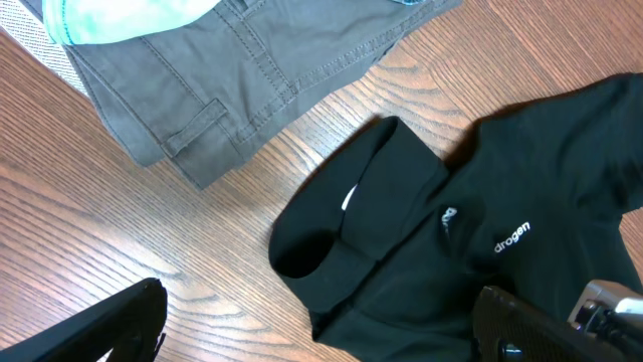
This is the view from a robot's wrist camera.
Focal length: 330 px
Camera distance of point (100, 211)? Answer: 0.274 m or so.
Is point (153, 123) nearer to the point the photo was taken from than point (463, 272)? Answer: Yes
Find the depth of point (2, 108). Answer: About 0.248 m.
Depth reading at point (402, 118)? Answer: Looks like 0.307 m.
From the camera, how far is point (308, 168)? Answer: 0.299 m or so.
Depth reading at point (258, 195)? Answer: 0.295 m, roughly.
